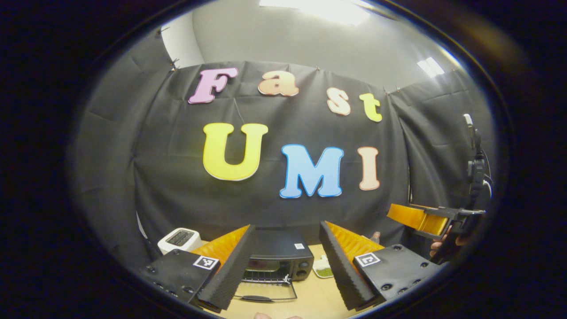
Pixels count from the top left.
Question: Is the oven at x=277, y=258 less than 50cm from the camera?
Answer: yes

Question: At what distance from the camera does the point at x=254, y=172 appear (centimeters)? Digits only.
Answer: 70.6

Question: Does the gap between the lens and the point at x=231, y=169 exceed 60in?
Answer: no

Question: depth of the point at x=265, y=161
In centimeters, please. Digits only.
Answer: 73.2

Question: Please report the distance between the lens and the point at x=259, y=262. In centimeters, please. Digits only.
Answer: 33.5

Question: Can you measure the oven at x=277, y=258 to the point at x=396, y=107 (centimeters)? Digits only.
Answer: 142.5

